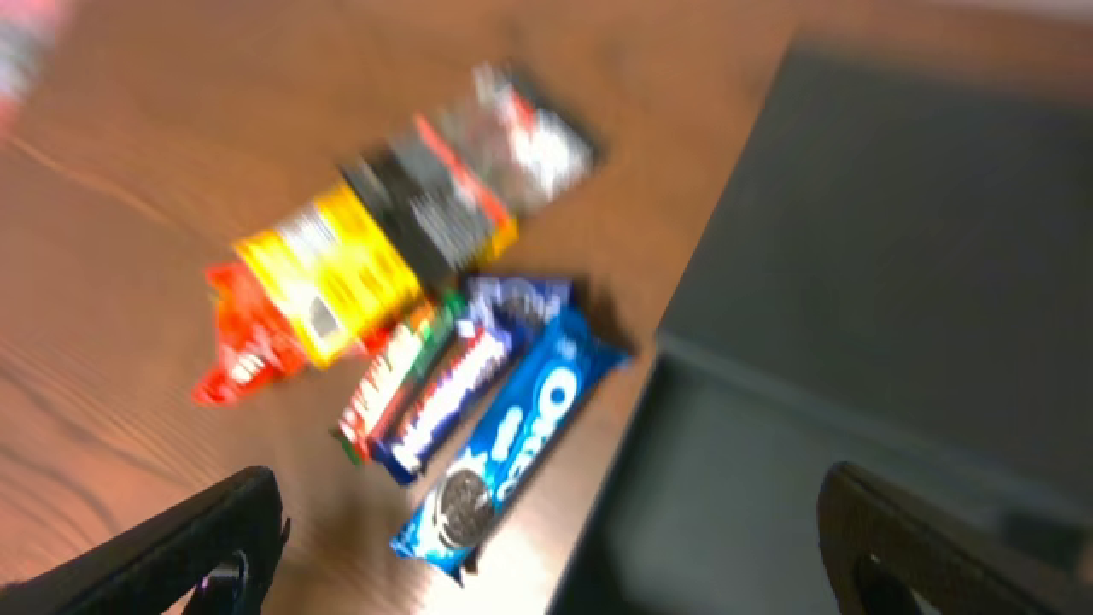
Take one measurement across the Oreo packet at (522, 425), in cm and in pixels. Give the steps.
Real size ≈ 16.8 cm
Edges: (424, 559), (591, 334)
Size in pixels = √((591 − 424)² + (559 − 334)²) = 280 px
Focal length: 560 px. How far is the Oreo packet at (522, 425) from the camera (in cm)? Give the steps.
Depth = focal length × real size / size in pixels = 560 × 16.8 / 280 = 33.6 cm
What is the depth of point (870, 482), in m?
0.082
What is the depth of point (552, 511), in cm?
35.7
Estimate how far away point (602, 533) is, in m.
0.346
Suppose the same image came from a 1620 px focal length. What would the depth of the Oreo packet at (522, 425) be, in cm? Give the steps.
Depth = focal length × real size / size in pixels = 1620 × 16.8 / 280 = 97.2 cm
